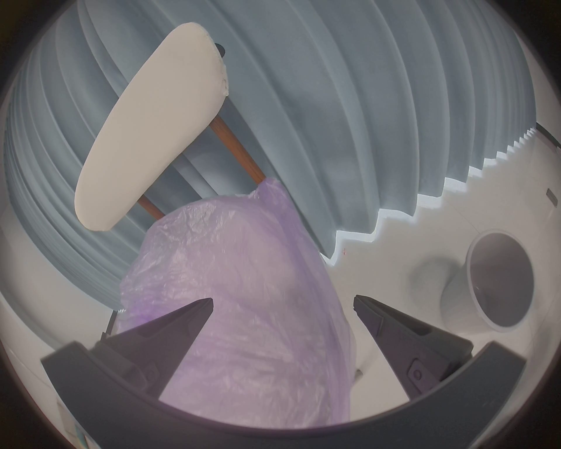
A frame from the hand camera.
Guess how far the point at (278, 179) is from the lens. roughly 35.9cm
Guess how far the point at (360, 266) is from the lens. roughly 52.9cm
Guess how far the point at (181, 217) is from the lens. roughly 18.0cm
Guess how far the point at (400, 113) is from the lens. roughly 28.3cm
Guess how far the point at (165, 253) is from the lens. roughly 17.4cm
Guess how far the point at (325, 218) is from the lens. roughly 53.9cm
